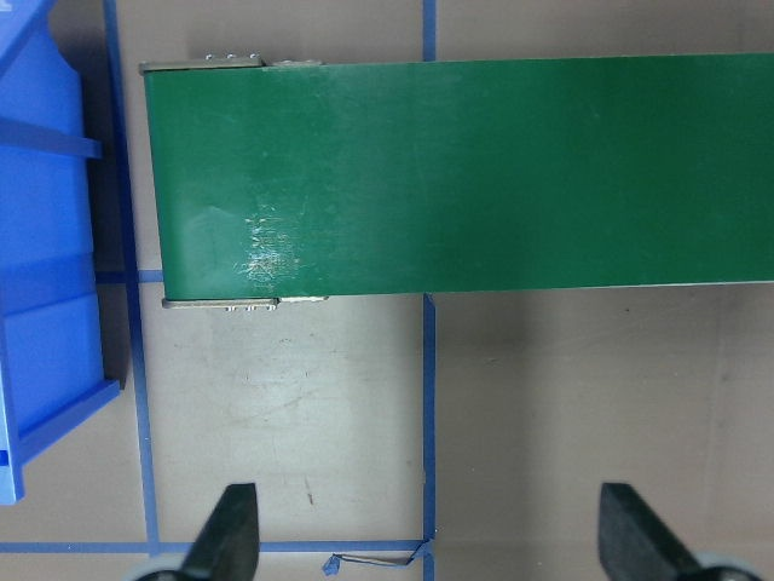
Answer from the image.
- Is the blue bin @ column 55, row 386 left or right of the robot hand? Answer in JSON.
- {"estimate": "left"}
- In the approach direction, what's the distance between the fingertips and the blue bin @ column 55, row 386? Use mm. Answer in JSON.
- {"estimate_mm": 225}
